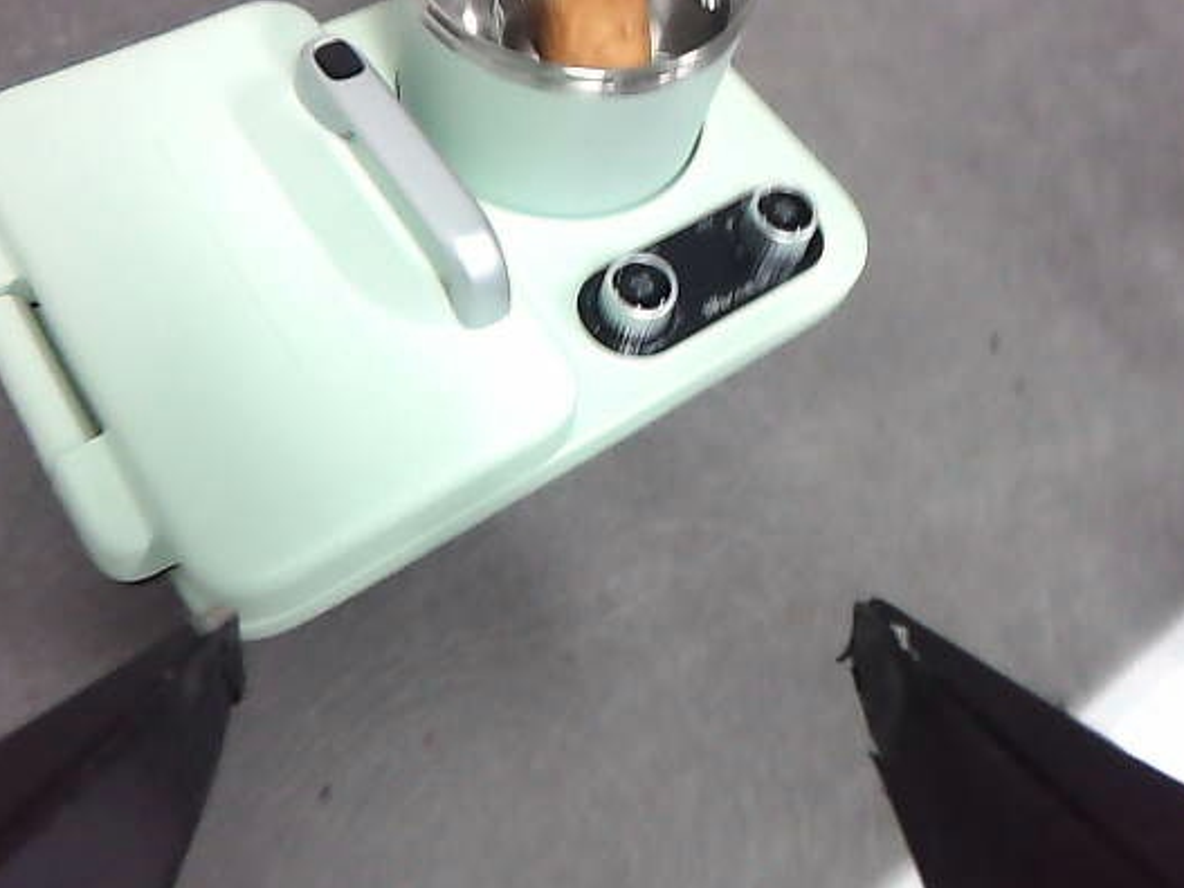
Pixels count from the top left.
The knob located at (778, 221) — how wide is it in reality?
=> around 3.4 centimeters
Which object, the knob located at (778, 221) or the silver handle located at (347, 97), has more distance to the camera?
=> the knob
